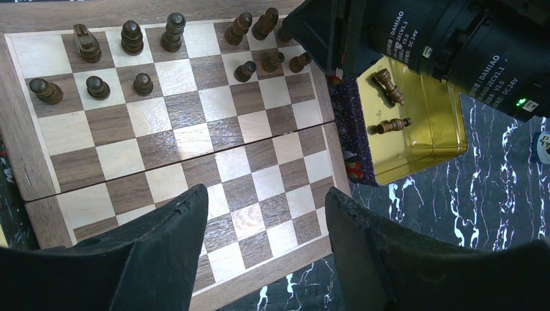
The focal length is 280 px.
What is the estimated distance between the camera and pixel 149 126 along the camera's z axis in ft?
0.782

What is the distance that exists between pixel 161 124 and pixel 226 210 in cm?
9.7

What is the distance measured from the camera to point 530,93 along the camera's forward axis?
0.140 m

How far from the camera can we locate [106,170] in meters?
0.225

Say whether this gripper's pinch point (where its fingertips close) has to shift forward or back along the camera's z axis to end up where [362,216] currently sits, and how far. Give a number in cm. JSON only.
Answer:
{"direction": "back", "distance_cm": 5.2}

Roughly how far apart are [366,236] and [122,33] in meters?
0.214

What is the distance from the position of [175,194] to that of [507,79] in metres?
0.242

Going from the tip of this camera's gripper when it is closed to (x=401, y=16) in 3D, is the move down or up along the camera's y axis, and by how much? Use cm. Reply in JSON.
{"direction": "up", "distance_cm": 10.2}

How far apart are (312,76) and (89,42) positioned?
206 millimetres

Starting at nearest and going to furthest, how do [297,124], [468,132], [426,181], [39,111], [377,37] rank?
[377,37] → [39,111] → [297,124] → [426,181] → [468,132]

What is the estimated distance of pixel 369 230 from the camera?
0.085 meters

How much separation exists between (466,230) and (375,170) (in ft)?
0.758

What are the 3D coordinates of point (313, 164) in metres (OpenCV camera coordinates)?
(0.047, 0.007, 0.305)

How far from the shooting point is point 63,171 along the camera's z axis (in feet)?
0.699

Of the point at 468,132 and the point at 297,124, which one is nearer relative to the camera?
the point at 297,124

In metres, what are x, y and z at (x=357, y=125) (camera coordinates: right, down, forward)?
(0.092, -0.035, 0.298)

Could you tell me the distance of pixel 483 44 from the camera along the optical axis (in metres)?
0.144

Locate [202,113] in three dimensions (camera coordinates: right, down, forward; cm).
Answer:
(-6.2, -4.1, 25.7)

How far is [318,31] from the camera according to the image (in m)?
0.229

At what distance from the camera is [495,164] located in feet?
1.612

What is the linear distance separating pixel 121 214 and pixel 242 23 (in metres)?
0.189

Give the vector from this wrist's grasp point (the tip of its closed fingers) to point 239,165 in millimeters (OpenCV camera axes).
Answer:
(-27, -11, 122)

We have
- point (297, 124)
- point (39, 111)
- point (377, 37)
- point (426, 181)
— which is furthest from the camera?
point (426, 181)

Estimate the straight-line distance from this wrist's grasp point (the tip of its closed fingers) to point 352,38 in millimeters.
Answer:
120

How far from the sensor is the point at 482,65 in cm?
14.8

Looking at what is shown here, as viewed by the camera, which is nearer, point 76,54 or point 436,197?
point 76,54
